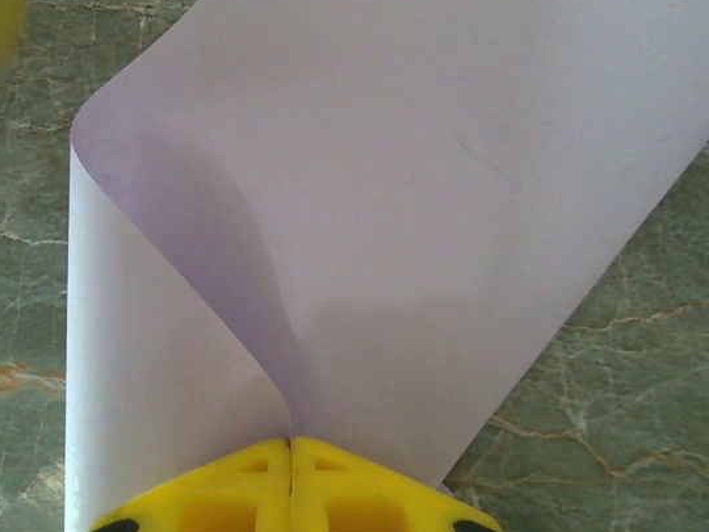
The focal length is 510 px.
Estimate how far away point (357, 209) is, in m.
0.10
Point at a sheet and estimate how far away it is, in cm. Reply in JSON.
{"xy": [394, 197], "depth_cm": 9.8}
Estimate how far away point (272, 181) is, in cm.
10.2
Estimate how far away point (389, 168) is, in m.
0.10
